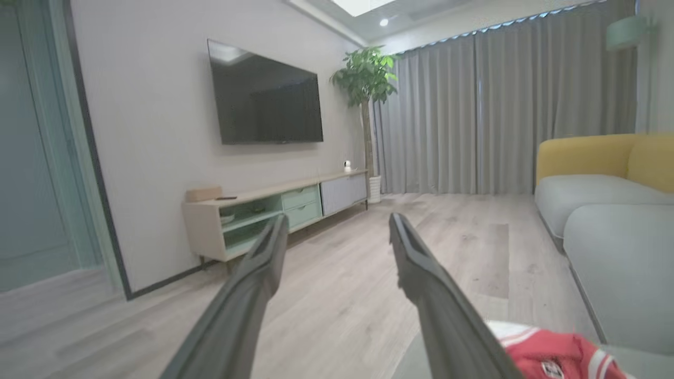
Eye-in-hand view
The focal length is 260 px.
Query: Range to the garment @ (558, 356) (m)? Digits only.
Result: 0.33
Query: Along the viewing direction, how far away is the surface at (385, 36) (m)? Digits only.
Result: 3.68
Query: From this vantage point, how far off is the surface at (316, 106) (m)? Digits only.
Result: 2.70
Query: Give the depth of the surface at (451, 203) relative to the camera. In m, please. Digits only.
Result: 3.08
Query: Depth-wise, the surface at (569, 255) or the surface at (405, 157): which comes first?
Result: surface at (569, 255)
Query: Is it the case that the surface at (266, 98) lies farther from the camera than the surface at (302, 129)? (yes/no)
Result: no
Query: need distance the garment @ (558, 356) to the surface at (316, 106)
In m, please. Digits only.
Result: 2.72
